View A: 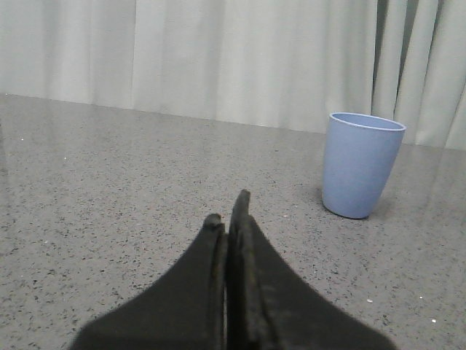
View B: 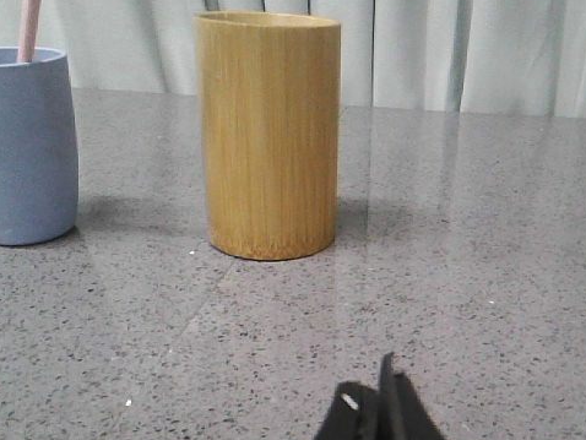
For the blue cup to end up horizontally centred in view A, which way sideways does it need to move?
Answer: left
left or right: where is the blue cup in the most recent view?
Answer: left
